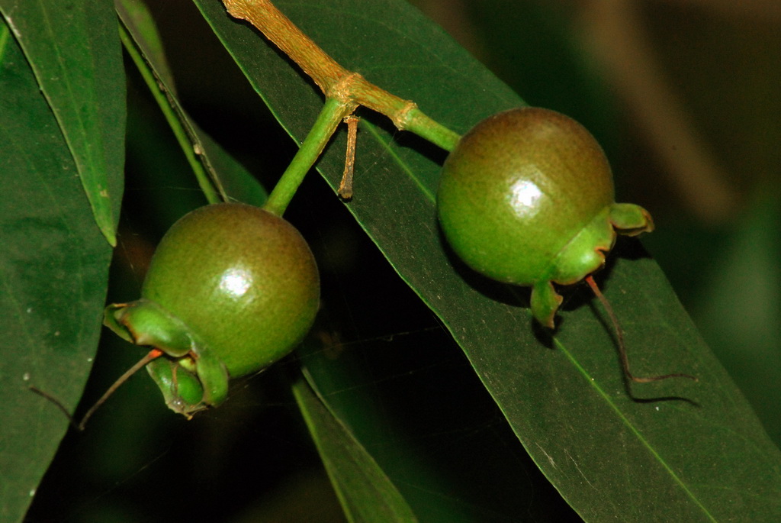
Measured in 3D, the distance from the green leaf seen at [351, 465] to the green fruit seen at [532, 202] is 7 cm.
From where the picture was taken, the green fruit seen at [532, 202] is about 15 cm away.
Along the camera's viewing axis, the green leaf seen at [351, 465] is 19 cm out.
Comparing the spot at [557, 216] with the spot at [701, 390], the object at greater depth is the spot at [701, 390].
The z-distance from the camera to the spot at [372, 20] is 19 cm.
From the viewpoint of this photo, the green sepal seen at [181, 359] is 15 cm away.
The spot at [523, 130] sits 15 cm from the camera.
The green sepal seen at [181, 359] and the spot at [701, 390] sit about 9 cm from each other.
